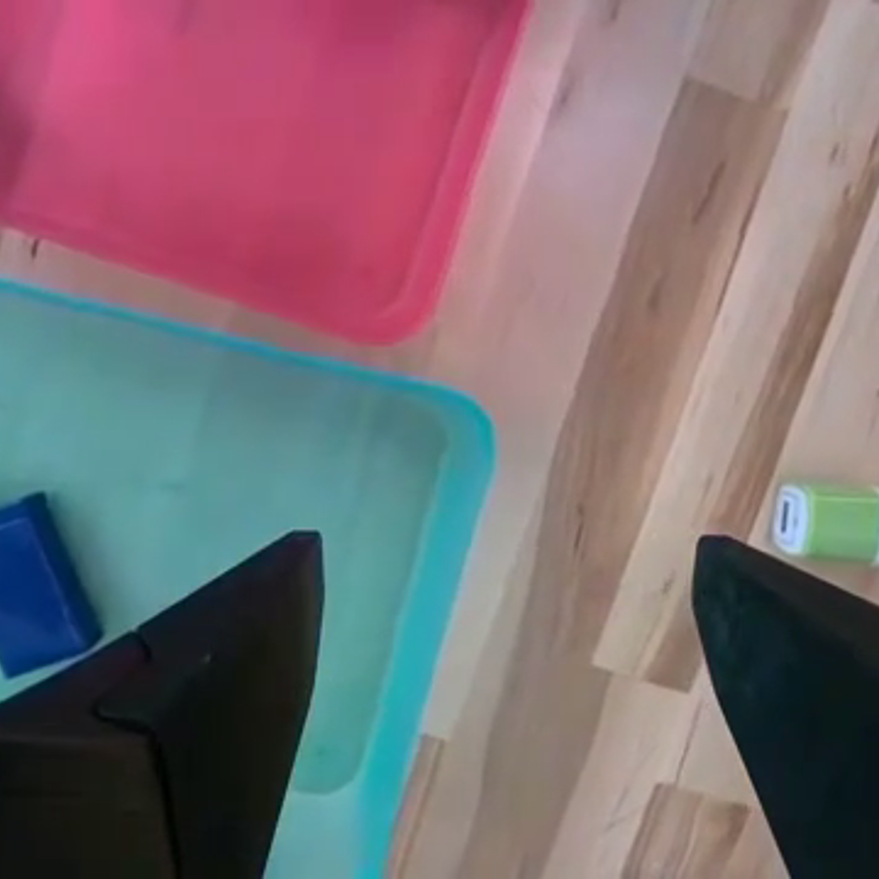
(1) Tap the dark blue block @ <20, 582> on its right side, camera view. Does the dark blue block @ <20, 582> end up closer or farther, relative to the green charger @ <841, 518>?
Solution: farther
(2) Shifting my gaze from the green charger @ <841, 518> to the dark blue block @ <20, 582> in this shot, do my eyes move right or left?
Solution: left
